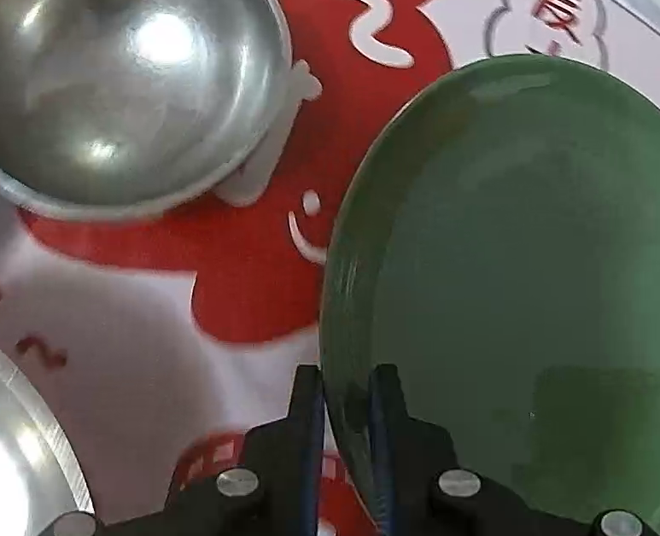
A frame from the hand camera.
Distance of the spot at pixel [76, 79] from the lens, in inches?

Estimated at 6.3 in.

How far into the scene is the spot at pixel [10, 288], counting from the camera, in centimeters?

17.4 cm, roughly.

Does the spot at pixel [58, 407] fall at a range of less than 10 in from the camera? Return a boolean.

true

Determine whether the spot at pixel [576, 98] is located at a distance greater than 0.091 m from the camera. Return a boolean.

true

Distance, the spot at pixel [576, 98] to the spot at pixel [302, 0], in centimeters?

Looks like 14.1 cm.

